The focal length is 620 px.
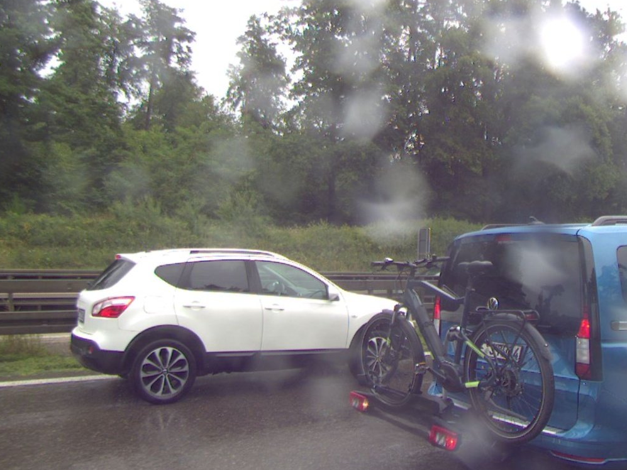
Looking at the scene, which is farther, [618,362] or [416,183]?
[416,183]

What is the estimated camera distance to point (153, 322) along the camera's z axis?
656 centimetres

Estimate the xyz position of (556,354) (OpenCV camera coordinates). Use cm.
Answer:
(145, 68, 355)

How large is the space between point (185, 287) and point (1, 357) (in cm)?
379

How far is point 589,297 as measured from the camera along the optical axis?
3.55 meters

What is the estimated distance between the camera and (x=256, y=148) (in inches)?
1998

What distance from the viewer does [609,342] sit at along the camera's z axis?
11.8 ft

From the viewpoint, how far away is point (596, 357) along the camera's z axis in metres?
3.49

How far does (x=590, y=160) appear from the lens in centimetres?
5816

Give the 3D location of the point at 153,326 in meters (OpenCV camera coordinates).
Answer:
(-1.64, 0.92, 6.55)

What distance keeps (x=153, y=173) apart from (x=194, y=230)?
11139mm

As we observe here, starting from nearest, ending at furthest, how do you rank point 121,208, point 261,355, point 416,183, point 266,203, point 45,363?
point 45,363
point 261,355
point 121,208
point 266,203
point 416,183

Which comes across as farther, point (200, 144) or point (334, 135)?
point (200, 144)

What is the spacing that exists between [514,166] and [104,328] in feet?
169

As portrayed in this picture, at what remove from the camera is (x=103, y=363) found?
6.36 meters

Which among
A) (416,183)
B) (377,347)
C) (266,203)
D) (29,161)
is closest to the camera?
(377,347)

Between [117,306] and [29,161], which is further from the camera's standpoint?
[29,161]

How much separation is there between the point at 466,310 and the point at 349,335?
3.84 feet

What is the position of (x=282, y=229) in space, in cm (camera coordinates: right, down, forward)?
(-201, -37, 4134)

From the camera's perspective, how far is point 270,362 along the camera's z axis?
7.09 meters

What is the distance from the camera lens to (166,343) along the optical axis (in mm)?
6623

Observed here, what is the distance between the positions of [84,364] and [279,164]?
156 ft

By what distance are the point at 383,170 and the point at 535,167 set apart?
1745cm
